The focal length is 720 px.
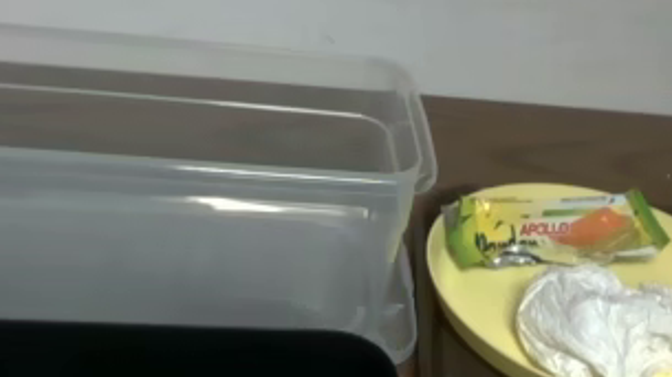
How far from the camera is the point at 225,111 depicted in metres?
0.424

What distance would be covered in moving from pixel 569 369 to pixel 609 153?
281 millimetres

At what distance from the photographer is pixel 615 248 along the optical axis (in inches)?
16.45

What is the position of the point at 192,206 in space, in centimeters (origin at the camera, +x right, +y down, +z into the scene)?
(-6.2, 0.8, 31.6)

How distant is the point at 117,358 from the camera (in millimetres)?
299

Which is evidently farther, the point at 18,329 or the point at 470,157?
the point at 470,157

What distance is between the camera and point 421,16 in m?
0.591

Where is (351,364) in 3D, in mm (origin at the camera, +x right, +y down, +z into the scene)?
(7, 74, 299)

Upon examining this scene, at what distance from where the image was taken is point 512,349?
1.144ft

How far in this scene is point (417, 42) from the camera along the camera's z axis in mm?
604

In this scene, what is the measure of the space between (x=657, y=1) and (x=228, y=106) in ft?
1.258

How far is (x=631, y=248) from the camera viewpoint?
41.7 centimetres

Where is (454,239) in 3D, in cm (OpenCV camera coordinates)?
(6.8, 2.9, 40.6)

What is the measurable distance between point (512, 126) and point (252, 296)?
0.317 meters

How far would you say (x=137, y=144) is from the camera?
1.444 feet

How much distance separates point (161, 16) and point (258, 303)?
32.8cm

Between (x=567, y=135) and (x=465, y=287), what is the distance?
0.247 m

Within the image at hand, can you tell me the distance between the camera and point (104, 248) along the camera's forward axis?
0.329 meters

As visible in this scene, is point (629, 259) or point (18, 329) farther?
point (629, 259)

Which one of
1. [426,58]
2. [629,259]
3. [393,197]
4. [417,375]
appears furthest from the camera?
[426,58]

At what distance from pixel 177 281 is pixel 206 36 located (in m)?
0.309

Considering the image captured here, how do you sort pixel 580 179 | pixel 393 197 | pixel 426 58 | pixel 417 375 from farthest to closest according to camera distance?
pixel 426 58 → pixel 580 179 → pixel 417 375 → pixel 393 197

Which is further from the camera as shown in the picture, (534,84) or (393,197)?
(534,84)
